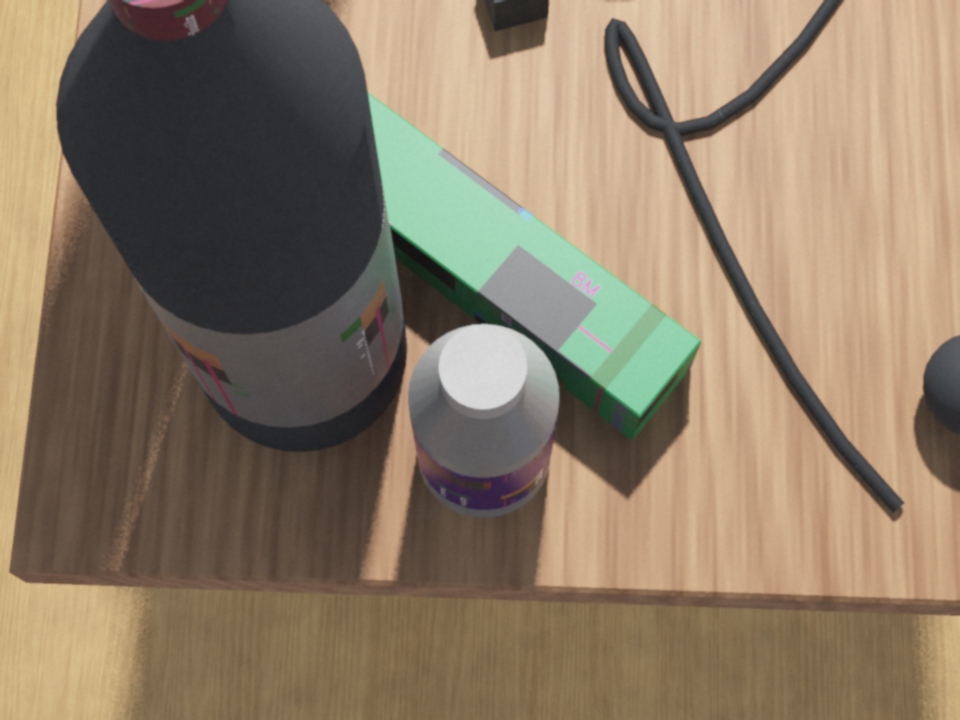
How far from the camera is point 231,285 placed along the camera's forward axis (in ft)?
1.559

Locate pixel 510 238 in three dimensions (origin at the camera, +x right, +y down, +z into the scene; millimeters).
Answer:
(12, -49, 653)

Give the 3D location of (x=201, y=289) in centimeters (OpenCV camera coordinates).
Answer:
(-8.2, -2.1, 47.9)

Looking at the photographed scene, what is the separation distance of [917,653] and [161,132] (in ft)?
4.139

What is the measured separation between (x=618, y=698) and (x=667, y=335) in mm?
938

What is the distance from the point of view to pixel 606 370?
2.088ft

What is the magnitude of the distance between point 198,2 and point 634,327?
297 millimetres

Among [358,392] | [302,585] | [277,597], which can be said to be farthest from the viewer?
[277,597]

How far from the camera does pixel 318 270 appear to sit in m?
0.489

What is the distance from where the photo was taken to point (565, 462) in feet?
2.180

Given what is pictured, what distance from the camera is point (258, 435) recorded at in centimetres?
65.0

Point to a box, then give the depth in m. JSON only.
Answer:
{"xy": [527, 279], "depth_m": 0.648}

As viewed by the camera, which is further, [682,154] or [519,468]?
[682,154]

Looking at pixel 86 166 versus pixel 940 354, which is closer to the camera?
pixel 86 166

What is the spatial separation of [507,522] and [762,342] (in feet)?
0.432

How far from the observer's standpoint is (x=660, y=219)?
69.6 cm

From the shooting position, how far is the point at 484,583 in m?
0.650

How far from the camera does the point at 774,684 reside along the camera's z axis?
4.991ft
